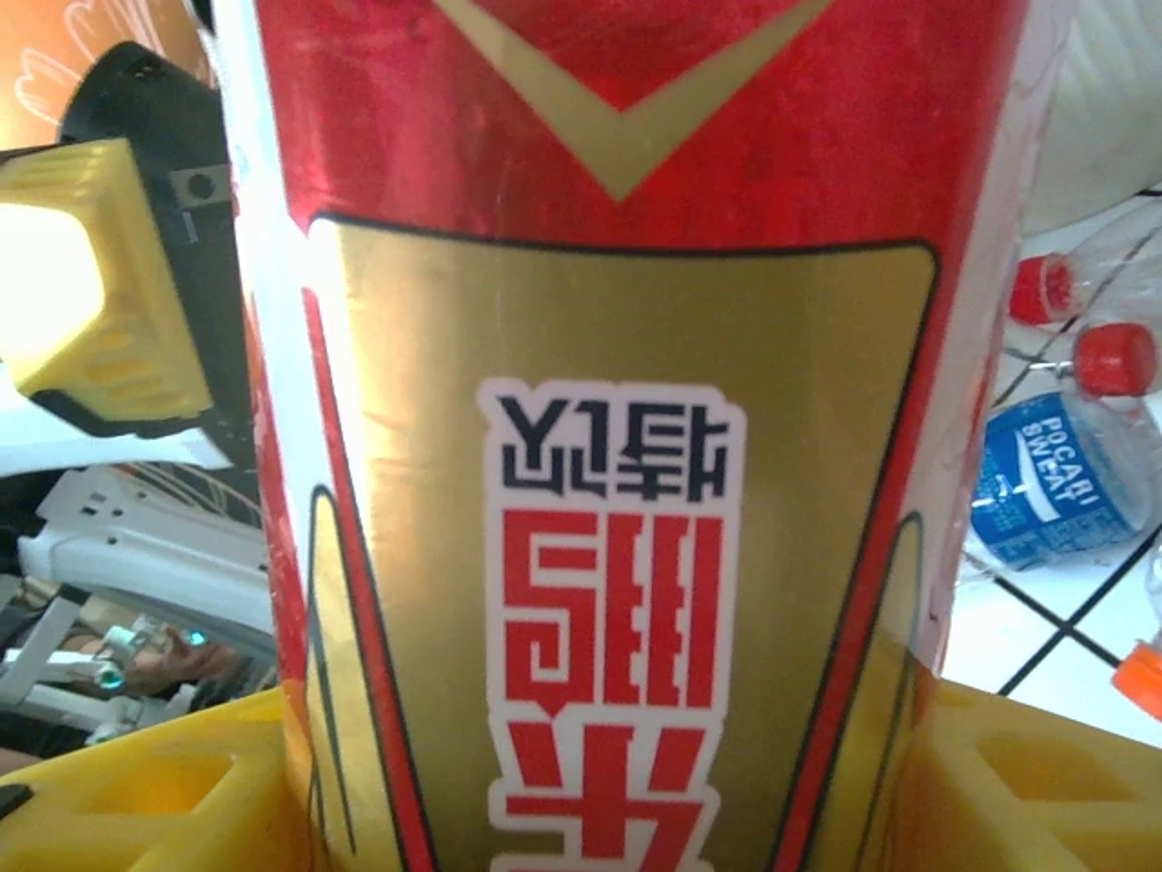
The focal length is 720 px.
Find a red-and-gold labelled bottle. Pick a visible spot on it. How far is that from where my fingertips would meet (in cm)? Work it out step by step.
Where the fingertips would meet: at (596, 708), depth: about 9.3 cm
Red-and-gold labelled bottle: at (618, 455), depth: about 5.1 cm
Forward = object depth - fingertip depth = 5.1 - 9.3 = -4.2 cm
Right of the fingertips: about 0.1 cm
Down from the fingertips: about -3.4 cm
Total distance = sqrt(forward^2 + right^2 + down^2) = sqrt((-4.2)^2 + 0.1^2 + (-3.4)^2) = 5.4 cm
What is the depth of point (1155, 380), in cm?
28.7
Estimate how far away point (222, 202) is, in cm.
18.3
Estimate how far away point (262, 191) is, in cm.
4.9
